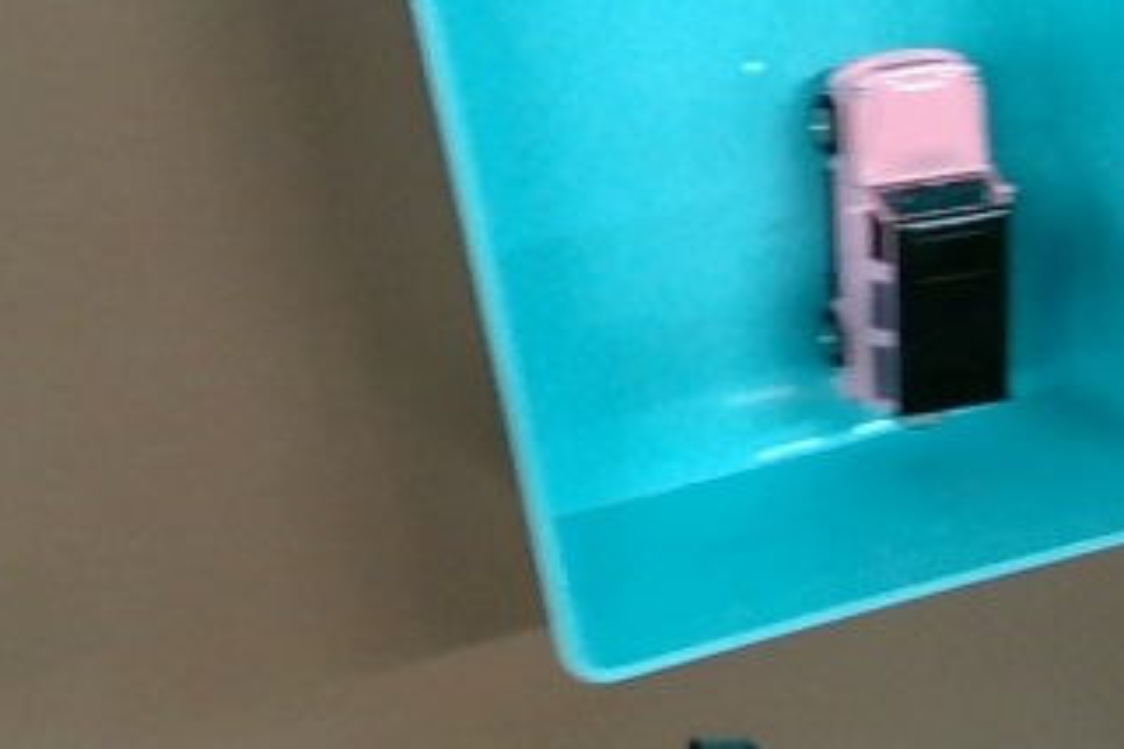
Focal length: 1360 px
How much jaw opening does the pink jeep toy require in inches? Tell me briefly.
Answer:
2.3 inches
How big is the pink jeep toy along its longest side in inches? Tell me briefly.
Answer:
I'd guess 5.1 inches.
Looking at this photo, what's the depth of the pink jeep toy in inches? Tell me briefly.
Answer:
It's roughly 18.6 inches from the lens.
